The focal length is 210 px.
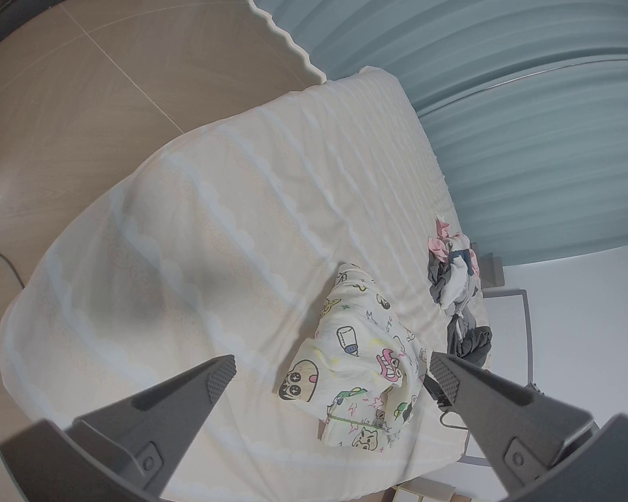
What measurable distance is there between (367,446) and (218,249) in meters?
0.364

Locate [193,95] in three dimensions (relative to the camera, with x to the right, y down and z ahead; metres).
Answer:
(-0.445, -0.557, 0.591)

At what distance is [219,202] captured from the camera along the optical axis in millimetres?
197

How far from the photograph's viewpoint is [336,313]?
0.226m

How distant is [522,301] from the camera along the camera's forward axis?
4.223ft

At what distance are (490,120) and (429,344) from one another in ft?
4.369

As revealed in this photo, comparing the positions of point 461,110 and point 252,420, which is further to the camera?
point 461,110

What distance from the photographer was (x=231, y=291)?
187mm

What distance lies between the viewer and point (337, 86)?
0.425m

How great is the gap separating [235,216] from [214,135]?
10.1 centimetres

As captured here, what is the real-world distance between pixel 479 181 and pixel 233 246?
1.678 m

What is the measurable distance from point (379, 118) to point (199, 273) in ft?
2.041

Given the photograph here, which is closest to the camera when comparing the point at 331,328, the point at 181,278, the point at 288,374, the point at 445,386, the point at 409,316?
the point at 445,386

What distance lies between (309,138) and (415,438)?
29.09 inches

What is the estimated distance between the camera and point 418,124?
0.939 m

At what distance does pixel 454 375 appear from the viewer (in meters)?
0.067

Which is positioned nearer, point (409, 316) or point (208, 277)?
point (208, 277)

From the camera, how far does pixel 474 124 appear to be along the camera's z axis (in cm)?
93.9

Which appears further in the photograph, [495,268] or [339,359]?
[495,268]

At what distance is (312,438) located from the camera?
200mm

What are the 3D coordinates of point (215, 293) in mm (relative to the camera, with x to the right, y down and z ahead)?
(-88, 37, 177)

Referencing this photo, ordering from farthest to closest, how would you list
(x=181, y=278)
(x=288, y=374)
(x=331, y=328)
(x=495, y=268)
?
1. (x=495, y=268)
2. (x=331, y=328)
3. (x=288, y=374)
4. (x=181, y=278)

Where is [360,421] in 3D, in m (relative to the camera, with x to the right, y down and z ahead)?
(0.063, 0.248, 0.244)
